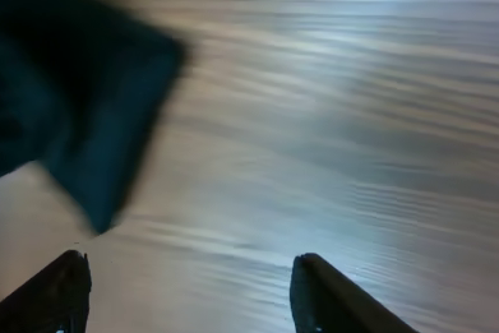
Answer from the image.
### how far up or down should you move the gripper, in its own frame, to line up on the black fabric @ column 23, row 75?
Go 4.4 centimeters down.

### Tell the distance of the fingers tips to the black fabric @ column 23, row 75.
It's 32.2 centimeters.

